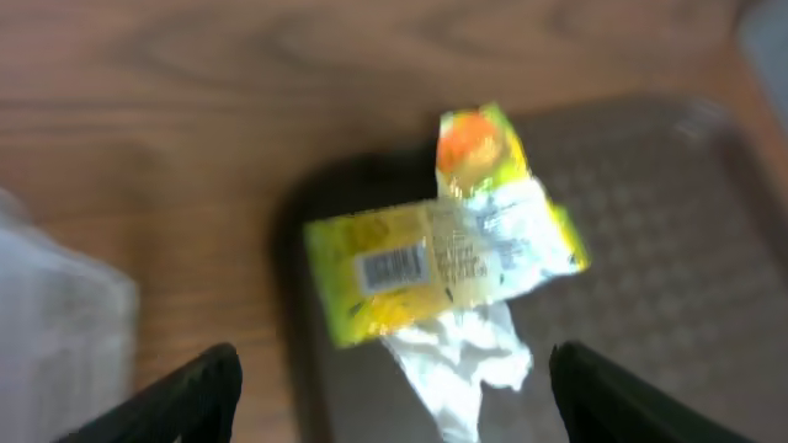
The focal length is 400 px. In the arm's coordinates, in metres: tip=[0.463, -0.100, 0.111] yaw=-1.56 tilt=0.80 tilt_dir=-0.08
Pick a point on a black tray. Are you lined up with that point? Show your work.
Black tray: pixel (674, 305)
Where the gripper would land if lowered vertically: (372, 362)
Gap right in the image ~ 0.173 m
Gap up in the image ~ 0.032 m
Image right, in the arm's axes = (cos(yaw), sin(yaw)) = (cos(-1.56), sin(-1.56)) = (0.011, -1.000)
Image up, in the arm's axes = (-sin(yaw), cos(yaw)) = (1.000, 0.011)
Move = gap right * image right + gap up * image up = 0.173 * (0.011, -1.000) + 0.032 * (1.000, 0.011) = (0.034, -0.173) m
Goal = tip + move = (0.463, -0.100) + (0.034, -0.173) = (0.497, -0.273) m
Length of the move = sqrt(0.034**2 + (-0.173)**2) = 0.176 m
Lined up (within 0.02 m)? 0.176 >= 0.02, so no
